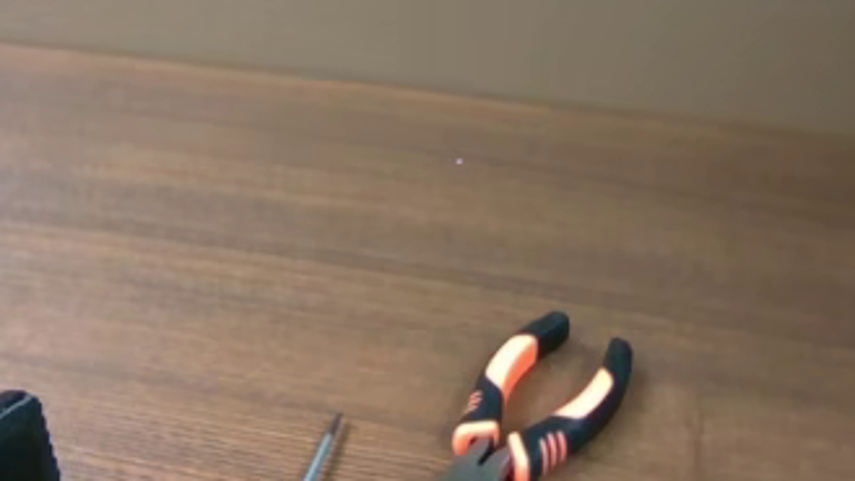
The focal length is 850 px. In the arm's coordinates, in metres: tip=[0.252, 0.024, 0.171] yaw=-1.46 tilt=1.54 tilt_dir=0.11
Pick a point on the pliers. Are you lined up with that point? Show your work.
Pliers: at (521, 445)
Spot straight below the gripper: below the image
Error right in the image ≈ 0.035 m
Error up in the image ≈ 0.162 m
Image right, in the arm's axes = (cos(yaw), sin(yaw)) = (cos(-1.46), sin(-1.46)) = (0.111, -0.994)
Image up, in the arm's axes = (-sin(yaw), cos(yaw)) = (0.994, 0.111)
Move = error right · image right + error up · image up = 0.035 · (0.111, -0.994) + 0.162 · (0.994, 0.111) = (0.165, -0.017) m
Goal = tip + move = (0.252, 0.024) + (0.165, -0.017) = (0.417, 0.007) m
Distance to move = √(0.165² + (-0.017)²) = 0.166 m
Lined up (within 0.02 m)? 0.166 ≥ 0.02, so no
